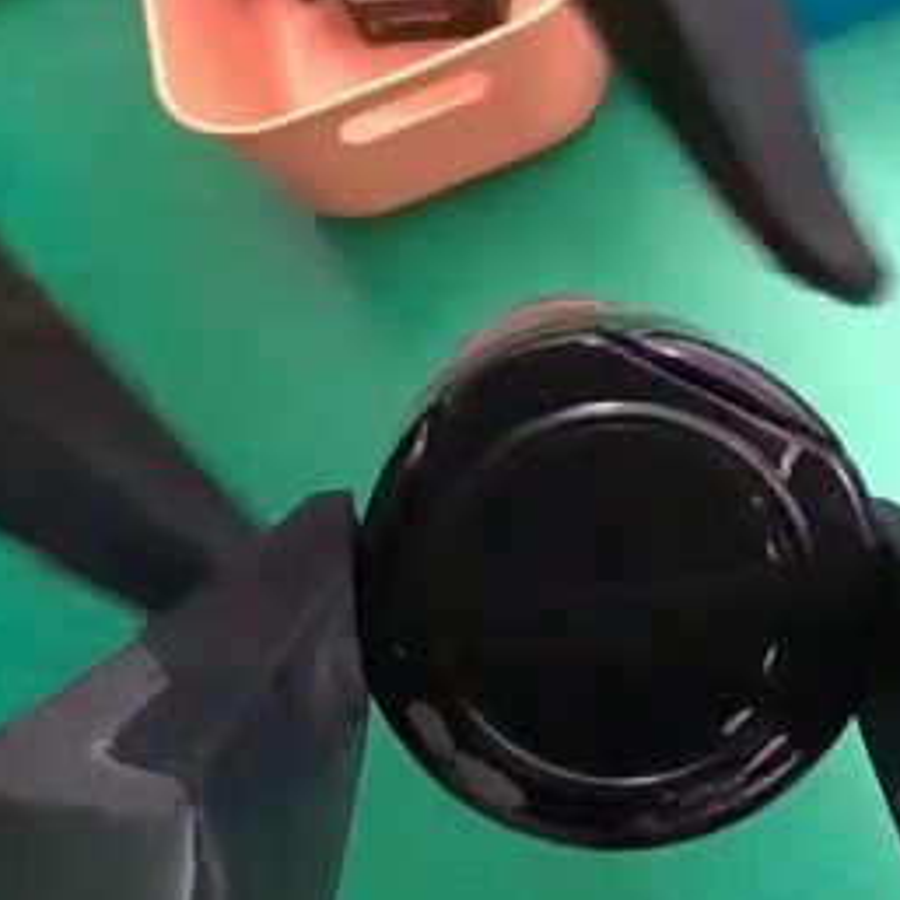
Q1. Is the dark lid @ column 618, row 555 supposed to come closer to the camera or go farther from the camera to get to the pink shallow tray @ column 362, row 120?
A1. farther

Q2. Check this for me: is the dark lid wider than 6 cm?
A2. no

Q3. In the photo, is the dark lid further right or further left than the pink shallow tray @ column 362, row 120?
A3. right

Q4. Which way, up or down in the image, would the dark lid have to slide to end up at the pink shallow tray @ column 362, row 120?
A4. up

